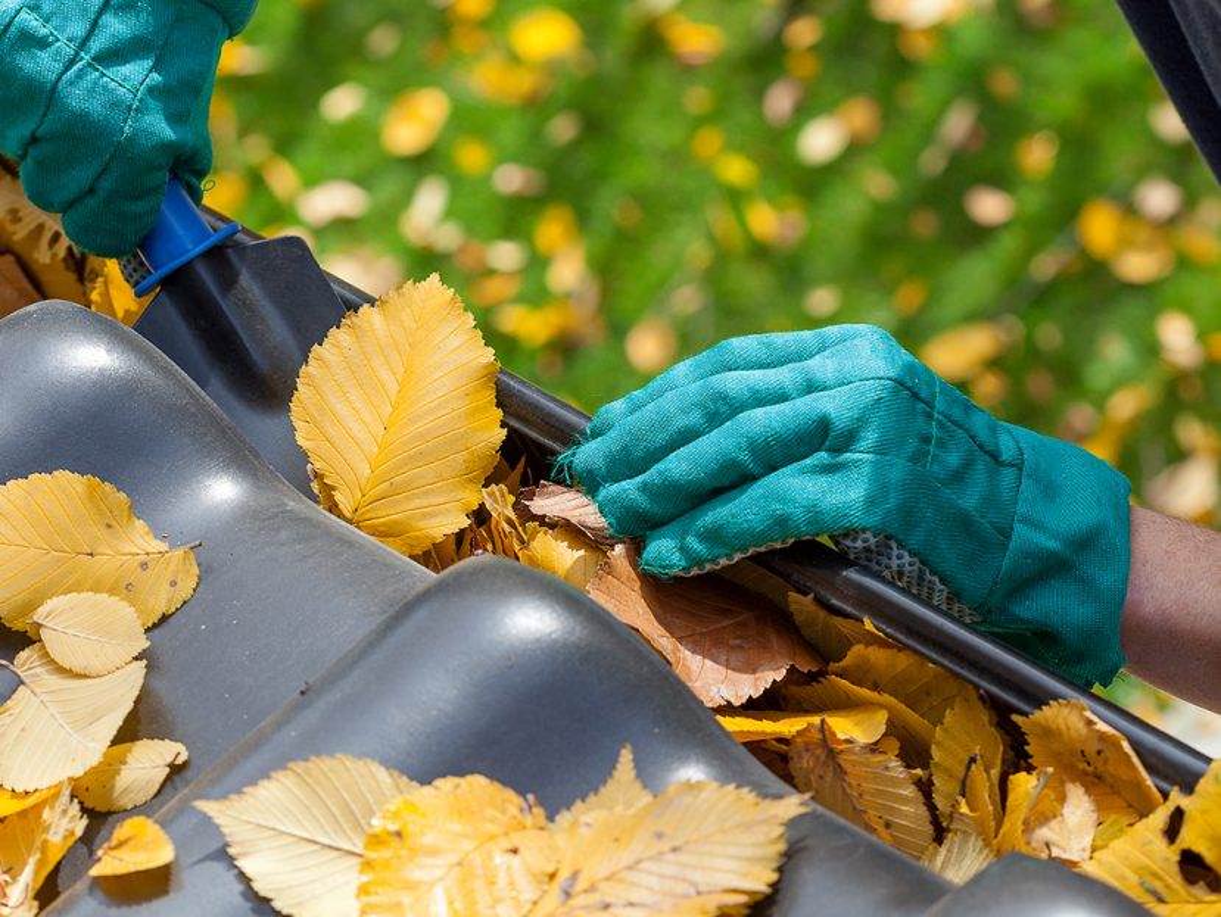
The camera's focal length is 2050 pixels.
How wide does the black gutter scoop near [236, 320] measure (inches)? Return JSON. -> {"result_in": 2.9}
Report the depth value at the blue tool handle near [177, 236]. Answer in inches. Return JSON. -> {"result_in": 33.5}
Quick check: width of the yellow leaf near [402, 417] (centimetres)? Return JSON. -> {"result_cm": 8.0}
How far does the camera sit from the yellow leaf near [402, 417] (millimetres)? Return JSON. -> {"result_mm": 779}
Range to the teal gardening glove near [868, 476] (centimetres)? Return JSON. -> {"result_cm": 72.6}
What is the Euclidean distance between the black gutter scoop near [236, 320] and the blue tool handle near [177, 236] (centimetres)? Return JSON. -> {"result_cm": 4.4}
